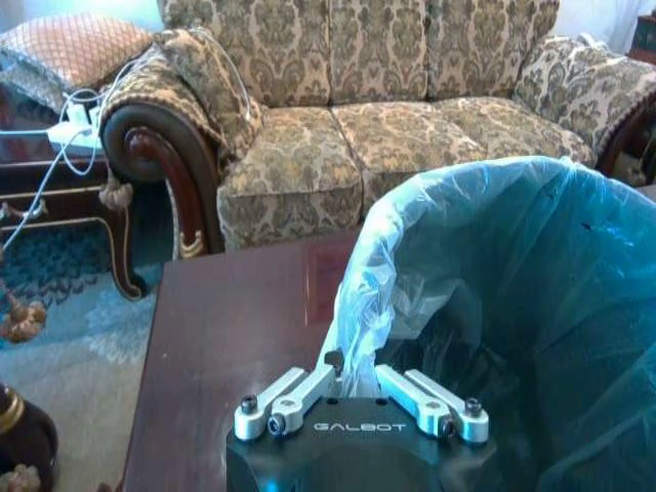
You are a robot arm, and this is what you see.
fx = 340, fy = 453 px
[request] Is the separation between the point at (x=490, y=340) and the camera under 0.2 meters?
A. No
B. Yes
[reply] A. No
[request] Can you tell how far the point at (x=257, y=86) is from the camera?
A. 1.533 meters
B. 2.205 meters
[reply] A. 1.533 meters
